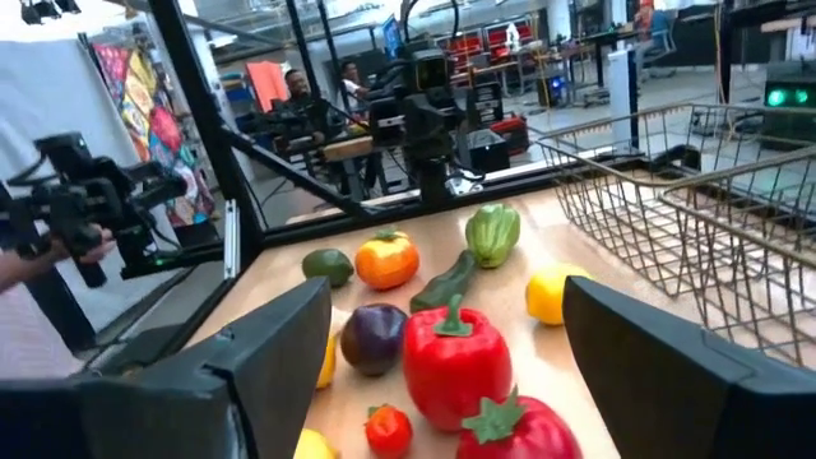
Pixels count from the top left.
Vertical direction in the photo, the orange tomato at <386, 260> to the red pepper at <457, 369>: down.
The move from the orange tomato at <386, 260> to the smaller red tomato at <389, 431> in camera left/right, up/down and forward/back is 13 millimetres right, 101 millimetres down and 229 millimetres back.
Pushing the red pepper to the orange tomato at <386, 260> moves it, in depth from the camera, farther
